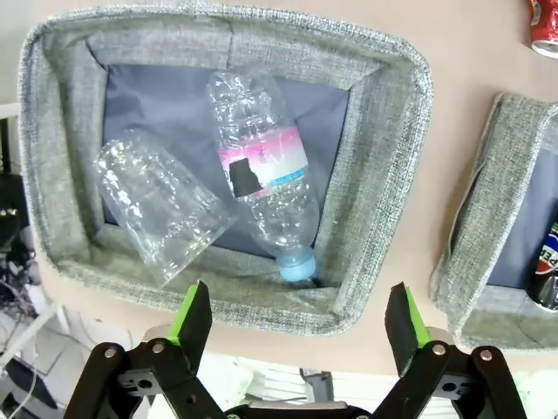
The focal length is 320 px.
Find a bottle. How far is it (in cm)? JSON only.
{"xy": [262, 156], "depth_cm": 20.8}
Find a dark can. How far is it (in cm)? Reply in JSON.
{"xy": [541, 288], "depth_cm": 24.7}
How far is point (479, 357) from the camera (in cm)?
8.4
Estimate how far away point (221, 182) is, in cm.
26.6
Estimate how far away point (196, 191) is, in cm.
25.6
